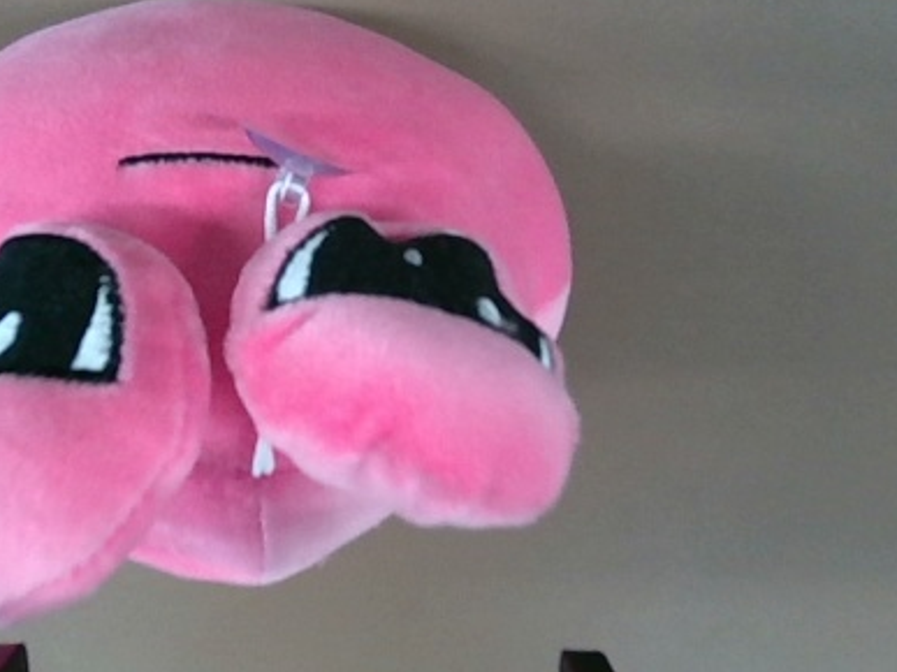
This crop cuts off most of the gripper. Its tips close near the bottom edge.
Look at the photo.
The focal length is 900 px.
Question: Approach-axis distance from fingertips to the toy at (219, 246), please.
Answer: 1.3 centimeters

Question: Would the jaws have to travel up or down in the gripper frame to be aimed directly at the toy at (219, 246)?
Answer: Up

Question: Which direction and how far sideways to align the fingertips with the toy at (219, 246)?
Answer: Left by 1.6 centimeters

